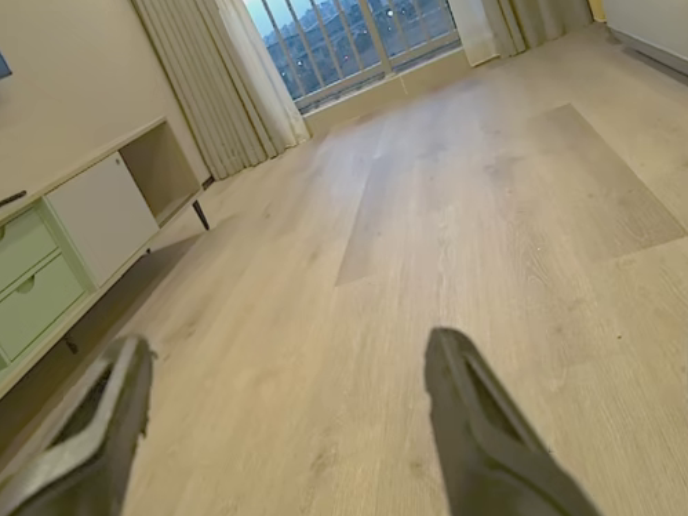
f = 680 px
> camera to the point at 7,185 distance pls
2.320 metres
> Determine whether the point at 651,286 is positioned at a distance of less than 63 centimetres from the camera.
no
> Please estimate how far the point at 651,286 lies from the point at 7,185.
2.062 metres
